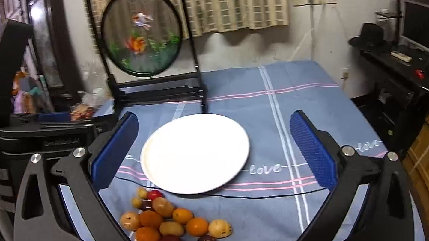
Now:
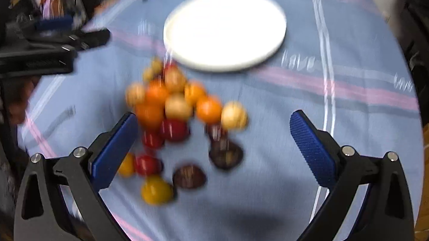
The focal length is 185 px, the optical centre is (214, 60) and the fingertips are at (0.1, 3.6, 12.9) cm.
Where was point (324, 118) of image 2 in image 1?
[298, 212]
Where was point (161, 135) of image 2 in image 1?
out of view
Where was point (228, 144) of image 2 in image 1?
out of view
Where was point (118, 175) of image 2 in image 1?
out of view
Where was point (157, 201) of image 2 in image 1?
out of view
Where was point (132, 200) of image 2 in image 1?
out of view
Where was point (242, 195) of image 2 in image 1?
out of view
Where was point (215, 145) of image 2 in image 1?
out of view
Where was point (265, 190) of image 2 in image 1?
out of view
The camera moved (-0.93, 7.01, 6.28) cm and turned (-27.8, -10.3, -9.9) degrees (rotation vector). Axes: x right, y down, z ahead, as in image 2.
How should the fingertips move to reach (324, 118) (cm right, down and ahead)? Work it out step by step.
Match in image 1: (298, 212)
Lens distortion: too large to triangulate
Depth ≈ 23.4 cm
Right of the camera ≈ 16.6 cm
Down from the camera ≈ 8.8 cm
Offset = (right, down, depth) − fingertips = (16.6, 8.8, 23.4) − (0.1, 3.6, 12.9) = (16.5, 5.2, 10.5) cm
Between the fingers? no
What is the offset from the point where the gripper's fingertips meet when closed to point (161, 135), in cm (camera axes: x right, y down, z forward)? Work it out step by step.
Match in image 1: out of view, so can't triangulate
Depth ≈ 23.6 cm
Right of the camera ≈ -7.5 cm
Down from the camera ≈ 10.5 cm
Offset = (right, down, depth) − fingertips = (-7.5, 10.5, 23.6) − (0.1, 3.6, 12.9) = (-7.6, 6.9, 10.7) cm
Between the fingers? no
